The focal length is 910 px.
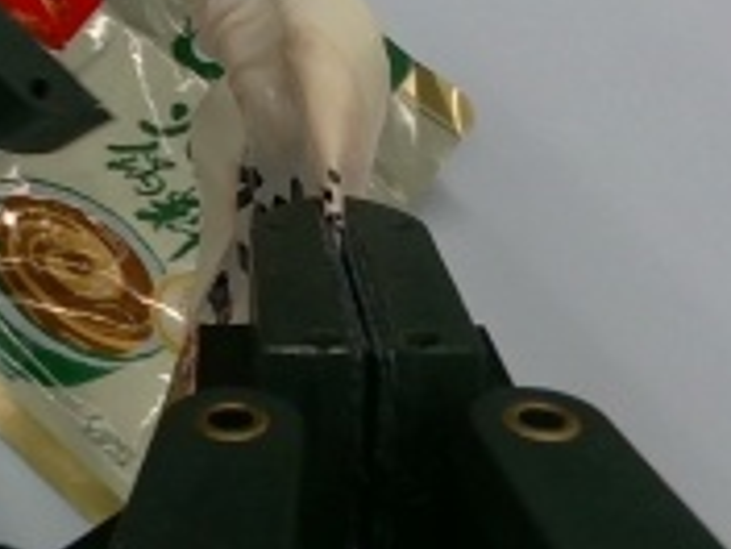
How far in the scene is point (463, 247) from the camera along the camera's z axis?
1.016 feet

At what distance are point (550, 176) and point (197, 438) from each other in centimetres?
28.4

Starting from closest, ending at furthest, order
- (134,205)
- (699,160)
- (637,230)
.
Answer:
1. (134,205)
2. (637,230)
3. (699,160)

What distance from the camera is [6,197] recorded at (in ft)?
0.845

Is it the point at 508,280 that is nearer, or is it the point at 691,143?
the point at 508,280

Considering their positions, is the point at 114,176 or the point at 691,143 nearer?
the point at 114,176

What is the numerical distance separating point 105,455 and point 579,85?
0.234 meters

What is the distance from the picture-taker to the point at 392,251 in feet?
0.293

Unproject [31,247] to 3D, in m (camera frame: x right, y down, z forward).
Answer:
(-0.098, -0.008, 0.255)

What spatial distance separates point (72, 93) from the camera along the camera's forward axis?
13.2 cm

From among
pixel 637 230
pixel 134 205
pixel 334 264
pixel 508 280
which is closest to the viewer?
pixel 334 264

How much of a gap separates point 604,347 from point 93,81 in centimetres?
18.7

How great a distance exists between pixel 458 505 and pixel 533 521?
15mm

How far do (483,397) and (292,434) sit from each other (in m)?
0.017

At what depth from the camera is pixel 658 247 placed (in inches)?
12.81

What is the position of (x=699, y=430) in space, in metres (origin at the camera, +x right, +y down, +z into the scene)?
(0.099, 0.046, 0.288)

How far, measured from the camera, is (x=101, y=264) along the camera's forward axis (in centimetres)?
25.8

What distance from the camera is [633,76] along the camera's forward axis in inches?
14.72

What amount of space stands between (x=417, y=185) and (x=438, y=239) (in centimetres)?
2.1

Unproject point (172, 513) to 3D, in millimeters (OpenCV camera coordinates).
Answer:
(-13, 16, 59)

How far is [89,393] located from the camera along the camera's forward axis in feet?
0.816

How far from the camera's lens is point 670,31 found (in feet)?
1.296

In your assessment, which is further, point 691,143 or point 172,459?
point 691,143
